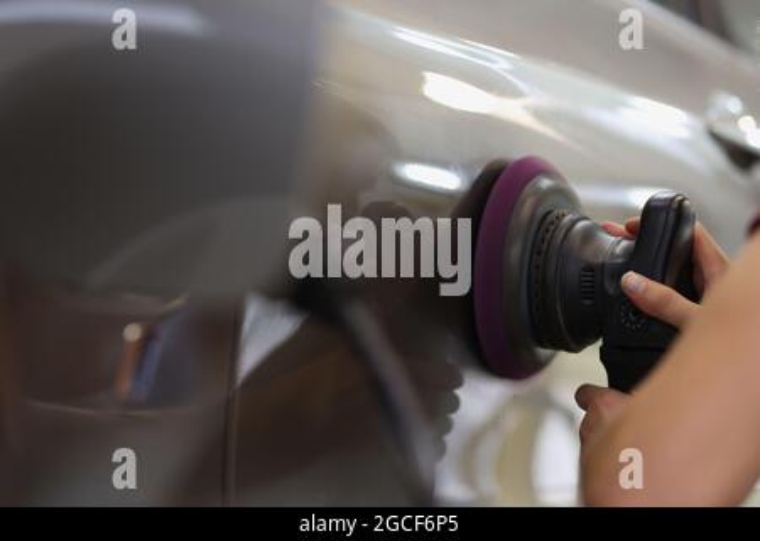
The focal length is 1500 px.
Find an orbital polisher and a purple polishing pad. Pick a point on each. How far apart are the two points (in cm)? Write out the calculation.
Orbital polisher: pixel (571, 276), depth ≈ 108.4 cm
Purple polishing pad: pixel (497, 269), depth ≈ 109.1 cm
Gap across the image ≈ 5.3 cm
Depth gap = 109.1 − 108.4 = 0.7 cm
Straight-line distance = √(gap across the image² + depth gap²) = √(5.3² + 0.7²) = 5.3 cm
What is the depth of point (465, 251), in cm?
109.4
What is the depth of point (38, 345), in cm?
95.0
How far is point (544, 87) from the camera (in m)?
1.27
